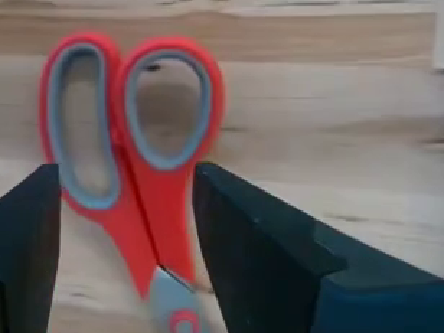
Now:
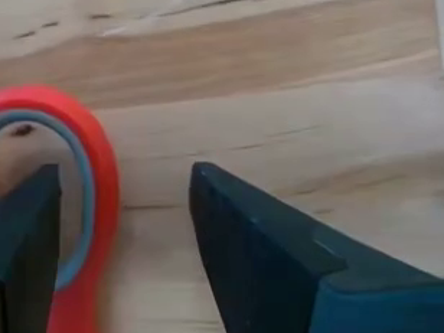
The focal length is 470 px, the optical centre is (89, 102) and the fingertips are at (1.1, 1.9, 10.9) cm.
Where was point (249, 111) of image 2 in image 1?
[309, 75]
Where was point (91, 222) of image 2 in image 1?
[201, 132]
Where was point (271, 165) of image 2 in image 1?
[316, 112]
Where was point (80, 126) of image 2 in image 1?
[203, 68]
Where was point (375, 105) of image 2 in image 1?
[387, 83]
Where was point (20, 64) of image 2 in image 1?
[161, 22]
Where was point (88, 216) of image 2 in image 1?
[200, 128]
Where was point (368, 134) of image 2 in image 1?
[379, 101]
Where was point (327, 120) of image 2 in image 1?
[356, 88]
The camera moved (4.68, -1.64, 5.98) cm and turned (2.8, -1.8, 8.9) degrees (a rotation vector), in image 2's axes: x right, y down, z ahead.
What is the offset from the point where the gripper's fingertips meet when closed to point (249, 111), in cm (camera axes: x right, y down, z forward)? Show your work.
Same point in image 1: (309, 75)
Lens distortion: small
Corrected for the turn = (309, 75) rotated by (-2.8, 1.8, -8.9) degrees = (321, 62)
Shift in x = 321 − 249 = 72 px
Pixels from centre = 321 − 89 = 232 px
Depth = (focal length × move right − pixels from centre × move ahead) / shift = (470 × 4.68 − 232 × 5.98) / 72 = (2199.6 − 1387.36) / 72 = 812.24 / 72 = 11.3 cm
Right of the camera = (x − centre x) × depth / focal length = (249 − 89) × 11.3 / 470 = 3.8 cm
Down from the camera = (y − centre y) × depth / focal length = (111 − 102) × 11.3 / 470 = 0.2 cm
Offset = (right, down, depth) − fingertips = (3.8, 0.2, 11.3) − (1.1, 1.9, 10.9) = (2.7, -1.7, 0.4) cm
Between the fingers? maybe
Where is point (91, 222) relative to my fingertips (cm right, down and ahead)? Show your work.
Same point in image 1: (201, 132)
Lens distortion: small
Corrected for the turn = (201, 132) rotated by (-2.8, 1.8, -8.9) degrees = (222, 136)
Shift in x = 222 − 91 = 131 px
Pixels from centre = 222 − 89 = 133 px
Depth = (focal length × move right − pixels from centre × move ahead) / shift = (470 × 4.68 − 133 × 5.98) / 131 = (2199.6 − 795.34) / 131 = 1404.26 / 131 = 10.7 cm
Right of the camera = (x − centre x) × depth / focal length = (91 − 89) × 10.7 / 470 = 0.0 cm
Down from the camera = (y − centre y) × depth / focal length = (222 − 102) × 10.7 / 470 = 2.7 cm
Offset = (right, down, depth) − fingertips = (0.0, 2.7, 10.7) − (1.1, 1.9, 10.9) = (-1.1, 0.8, -0.2) cm
Between the fingers? yes
